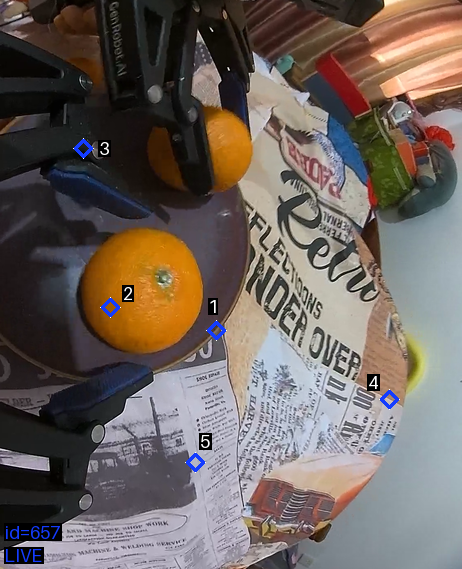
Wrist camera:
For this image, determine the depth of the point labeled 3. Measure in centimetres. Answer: Approx. 6.1 centimeters.
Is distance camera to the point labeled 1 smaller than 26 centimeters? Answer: Yep.
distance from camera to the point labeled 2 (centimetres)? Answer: Approx. 10.3 centimeters.
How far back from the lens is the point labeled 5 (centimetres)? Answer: Approx. 15.2 centimeters.
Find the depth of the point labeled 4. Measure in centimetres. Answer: Approx. 37.4 centimeters.
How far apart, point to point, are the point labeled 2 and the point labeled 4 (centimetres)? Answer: Approx. 49.3 centimeters.
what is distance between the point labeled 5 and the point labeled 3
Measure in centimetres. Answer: Approx. 19.7 centimeters.
